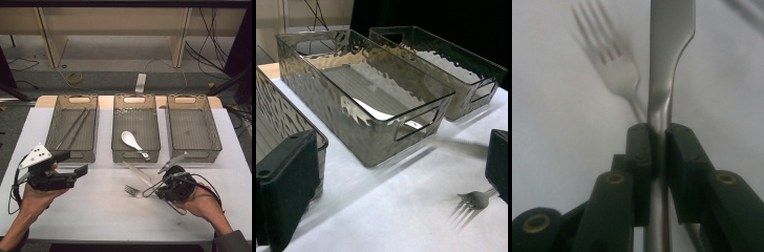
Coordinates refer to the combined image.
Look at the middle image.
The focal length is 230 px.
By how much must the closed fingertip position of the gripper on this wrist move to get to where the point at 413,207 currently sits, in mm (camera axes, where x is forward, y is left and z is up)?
(141, -25, -84)

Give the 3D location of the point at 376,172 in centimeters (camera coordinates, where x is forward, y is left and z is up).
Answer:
(28.2, 0.7, -5.8)

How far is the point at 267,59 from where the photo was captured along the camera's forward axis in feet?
5.04

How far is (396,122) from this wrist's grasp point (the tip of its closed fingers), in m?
0.14

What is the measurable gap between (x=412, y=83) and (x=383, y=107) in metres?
0.06

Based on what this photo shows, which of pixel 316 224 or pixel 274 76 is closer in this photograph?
pixel 316 224

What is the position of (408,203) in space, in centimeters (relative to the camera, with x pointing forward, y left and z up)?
(25.7, -3.0, -8.7)

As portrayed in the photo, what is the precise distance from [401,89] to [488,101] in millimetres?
197

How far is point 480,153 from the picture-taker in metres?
0.28

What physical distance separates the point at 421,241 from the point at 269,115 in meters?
0.24

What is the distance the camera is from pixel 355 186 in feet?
0.86

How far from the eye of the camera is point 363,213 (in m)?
0.24

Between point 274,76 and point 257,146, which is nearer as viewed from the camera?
point 257,146

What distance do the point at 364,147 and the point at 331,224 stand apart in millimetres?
90

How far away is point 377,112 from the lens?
1.244ft

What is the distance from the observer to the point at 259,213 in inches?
2.61

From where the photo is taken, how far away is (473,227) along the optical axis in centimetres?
24.7

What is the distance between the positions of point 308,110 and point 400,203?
0.20m

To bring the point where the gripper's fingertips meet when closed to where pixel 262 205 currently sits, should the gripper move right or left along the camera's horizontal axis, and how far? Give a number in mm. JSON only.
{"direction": "left", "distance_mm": 45}

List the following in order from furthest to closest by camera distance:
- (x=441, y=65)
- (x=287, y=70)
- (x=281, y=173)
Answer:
(x=441, y=65)
(x=287, y=70)
(x=281, y=173)

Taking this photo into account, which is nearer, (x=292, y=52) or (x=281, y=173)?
(x=281, y=173)

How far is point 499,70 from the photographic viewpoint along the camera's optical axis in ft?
1.47

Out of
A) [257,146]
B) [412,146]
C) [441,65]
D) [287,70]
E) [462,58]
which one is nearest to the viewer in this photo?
[257,146]

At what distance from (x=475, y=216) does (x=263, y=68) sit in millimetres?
442

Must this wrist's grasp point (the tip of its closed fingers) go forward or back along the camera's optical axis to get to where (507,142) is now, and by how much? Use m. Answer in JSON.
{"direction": "back", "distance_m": 0.032}

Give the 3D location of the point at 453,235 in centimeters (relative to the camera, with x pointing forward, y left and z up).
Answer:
(23.6, -7.5, -11.5)

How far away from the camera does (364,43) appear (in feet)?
1.43
